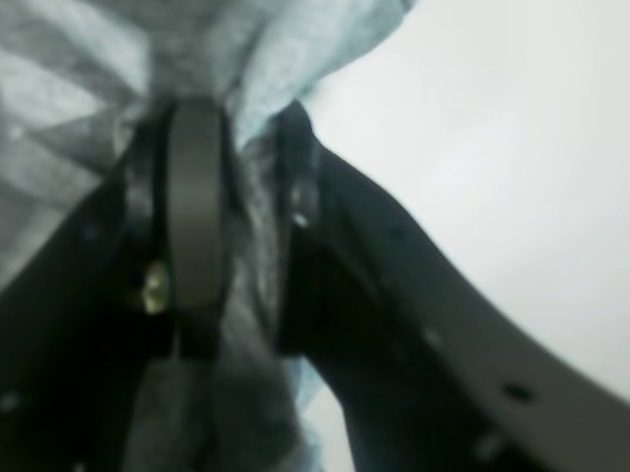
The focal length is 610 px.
Question: What's the distance from my viewpoint to the spot at pixel x=484, y=182?
Answer: 26.5 cm

Question: What's the distance from my viewpoint to the spot at pixel x=612, y=325?
Answer: 37.0 cm

Question: What's the distance from my viewpoint to the spot at pixel x=613, y=182?
Answer: 32.6 cm

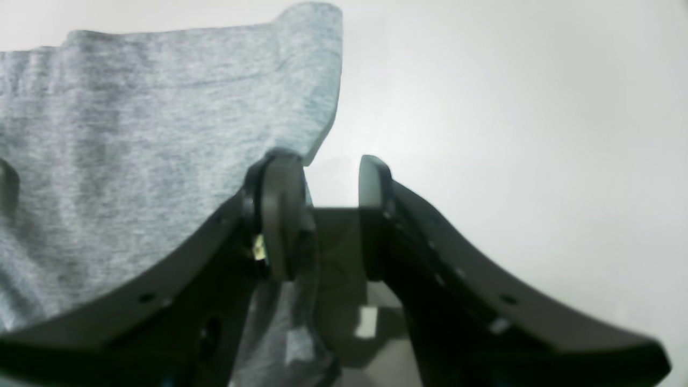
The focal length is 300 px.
Question: What's the distance from my viewpoint to the spot at pixel x=133, y=43?
Answer: 13.5 cm

Question: What's the distance from my viewpoint to the spot at pixel x=121, y=186?
Answer: 13.2 cm

Question: What's the distance from my viewpoint to the spot at pixel x=51, y=130?
Answer: 13.2 cm

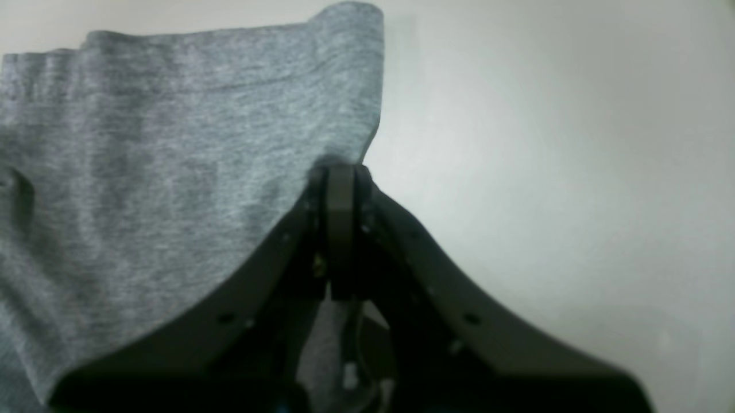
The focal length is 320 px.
Question: What's the distance from my viewpoint to the spot at pixel x=703, y=397?
Answer: 10.7 cm

Question: What's the distance from my viewpoint to the spot at pixel x=504, y=196?
Answer: 10.8 cm

Question: What's the distance from my viewpoint to the spot at pixel x=481, y=127?
Answer: 10.7 cm

